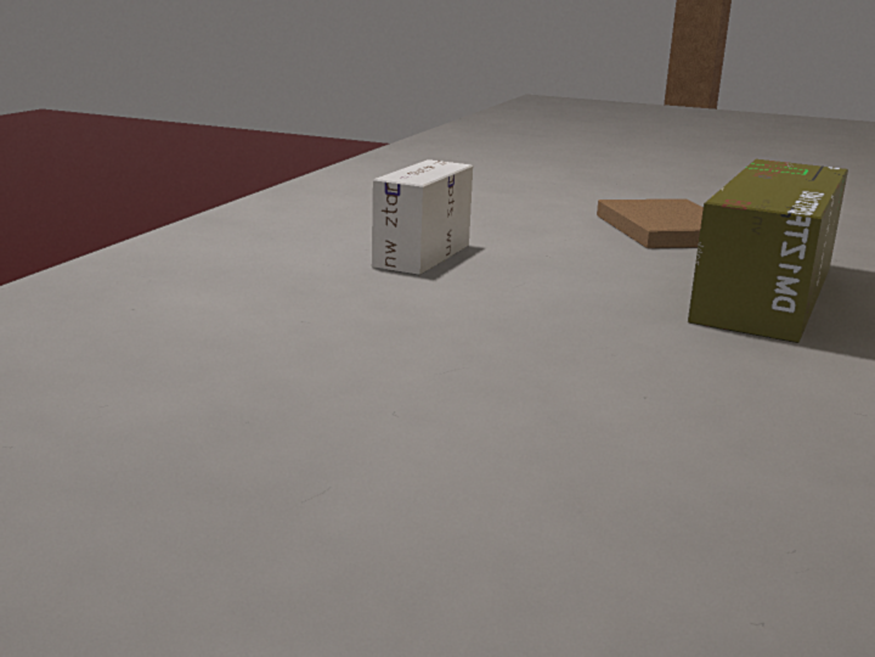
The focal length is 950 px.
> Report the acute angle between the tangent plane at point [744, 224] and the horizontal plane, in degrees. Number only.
90
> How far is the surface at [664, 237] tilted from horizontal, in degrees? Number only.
89
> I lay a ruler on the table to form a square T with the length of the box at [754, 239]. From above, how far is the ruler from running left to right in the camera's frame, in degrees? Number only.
26
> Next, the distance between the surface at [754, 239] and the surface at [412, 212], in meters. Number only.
0.168
